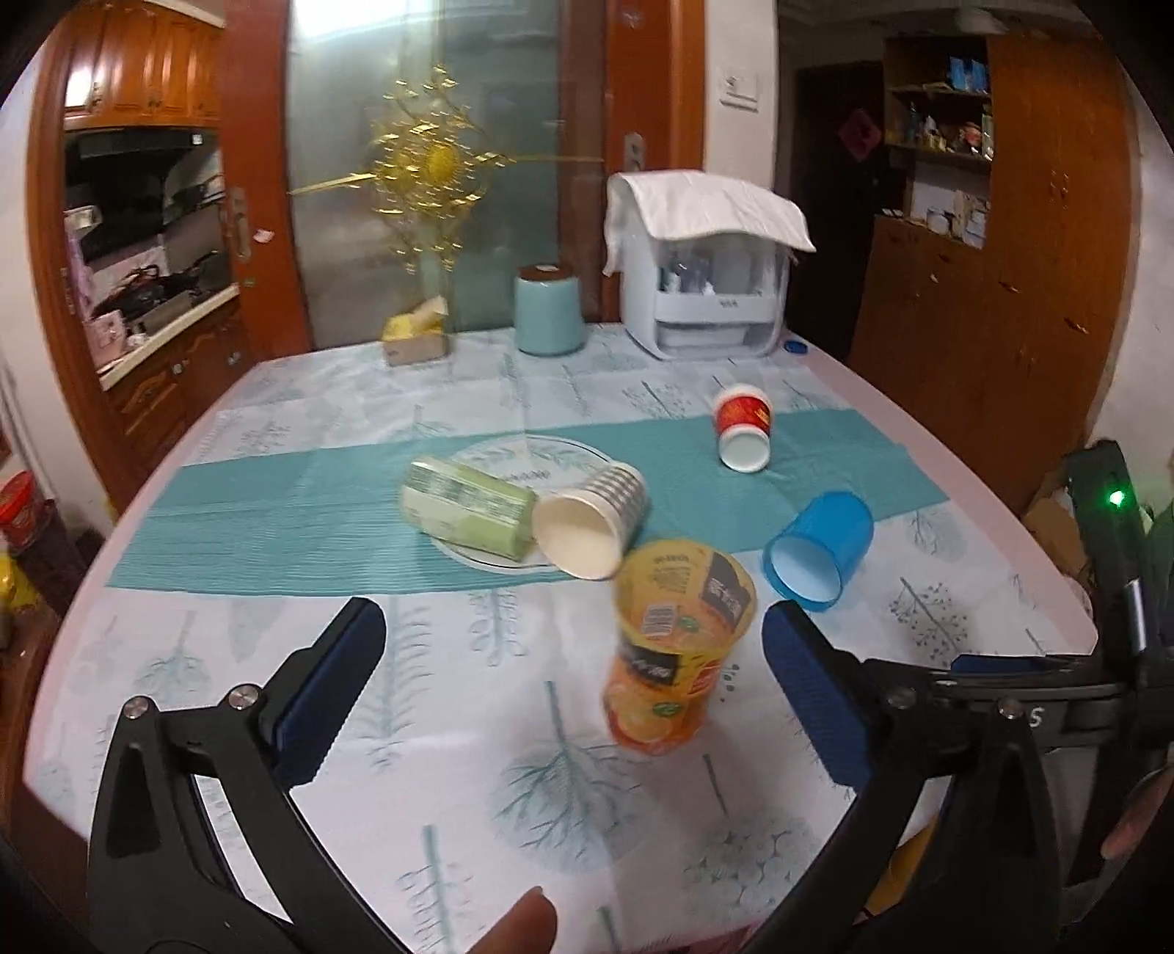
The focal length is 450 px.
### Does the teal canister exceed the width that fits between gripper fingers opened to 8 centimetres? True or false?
true

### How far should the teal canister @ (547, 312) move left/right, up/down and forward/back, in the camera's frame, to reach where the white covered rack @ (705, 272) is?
right by 25.0 centimetres, up by 6.9 centimetres and back by 2.5 centimetres

